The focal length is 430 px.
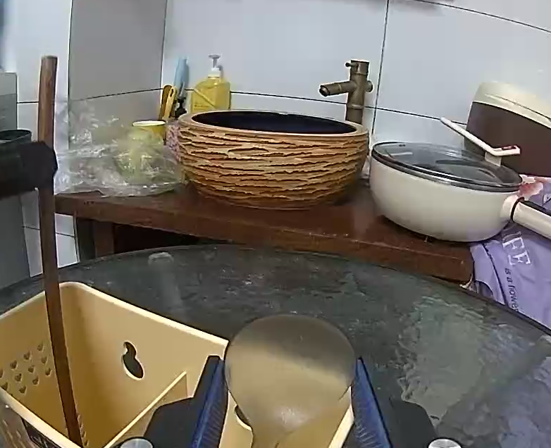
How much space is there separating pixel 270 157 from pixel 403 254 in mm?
267

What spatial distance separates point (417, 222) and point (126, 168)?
0.553m

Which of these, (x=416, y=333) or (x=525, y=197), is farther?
(x=525, y=197)

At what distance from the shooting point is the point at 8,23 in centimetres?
76.3

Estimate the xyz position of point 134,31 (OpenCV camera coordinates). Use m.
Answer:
(-0.351, -0.486, 0.971)

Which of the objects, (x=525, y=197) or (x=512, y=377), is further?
(x=525, y=197)

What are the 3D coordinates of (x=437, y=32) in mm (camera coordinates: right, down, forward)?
(399, -484, 955)

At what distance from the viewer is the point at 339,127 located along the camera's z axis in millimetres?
941

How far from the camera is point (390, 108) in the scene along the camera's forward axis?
3.429 ft

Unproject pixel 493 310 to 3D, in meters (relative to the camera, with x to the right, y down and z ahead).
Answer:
(0.281, 0.108, 0.501)

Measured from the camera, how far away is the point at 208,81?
106.2 centimetres

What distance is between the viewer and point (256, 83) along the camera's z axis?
1.102 metres

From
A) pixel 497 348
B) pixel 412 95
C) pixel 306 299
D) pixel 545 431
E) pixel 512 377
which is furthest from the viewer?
pixel 412 95

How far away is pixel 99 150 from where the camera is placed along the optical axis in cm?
80.1

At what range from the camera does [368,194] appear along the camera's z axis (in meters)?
0.930

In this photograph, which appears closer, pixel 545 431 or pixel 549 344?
pixel 545 431

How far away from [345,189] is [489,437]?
0.597m

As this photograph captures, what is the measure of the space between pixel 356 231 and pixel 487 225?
0.727 feet

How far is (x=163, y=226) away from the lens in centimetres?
75.4

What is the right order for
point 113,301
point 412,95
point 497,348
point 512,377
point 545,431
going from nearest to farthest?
1. point 113,301
2. point 545,431
3. point 512,377
4. point 497,348
5. point 412,95

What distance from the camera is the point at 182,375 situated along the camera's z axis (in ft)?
0.548

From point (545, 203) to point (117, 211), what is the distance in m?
0.768

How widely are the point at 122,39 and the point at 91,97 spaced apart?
17.8cm
